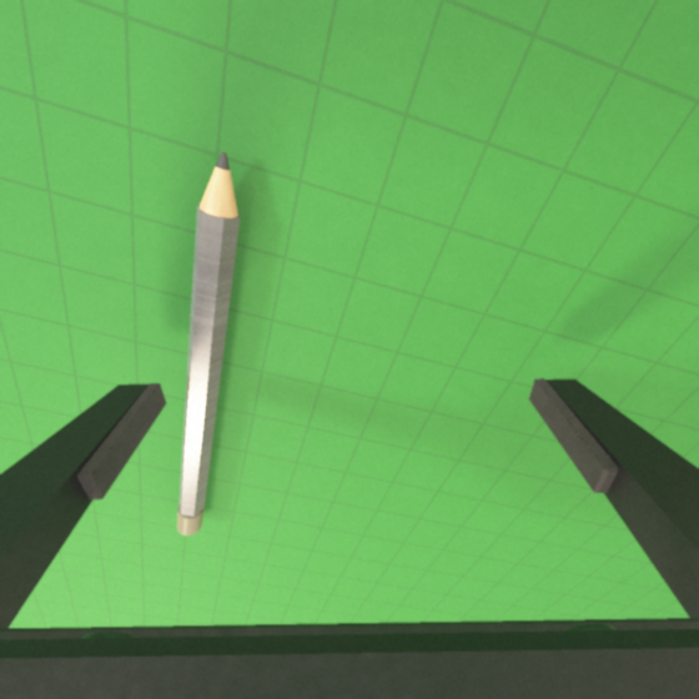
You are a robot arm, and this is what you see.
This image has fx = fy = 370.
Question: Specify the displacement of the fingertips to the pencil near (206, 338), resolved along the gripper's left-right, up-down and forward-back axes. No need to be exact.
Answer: Left by 3 cm / up by 1 cm / forward by 0 cm

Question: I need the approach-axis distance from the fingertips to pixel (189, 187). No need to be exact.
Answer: 1 cm

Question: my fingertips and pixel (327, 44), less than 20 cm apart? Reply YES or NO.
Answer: YES

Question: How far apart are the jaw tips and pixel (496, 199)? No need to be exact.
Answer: 5 cm

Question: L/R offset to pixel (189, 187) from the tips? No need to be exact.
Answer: Left by 3 cm

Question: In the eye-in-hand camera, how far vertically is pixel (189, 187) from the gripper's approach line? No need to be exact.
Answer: Up by 4 cm

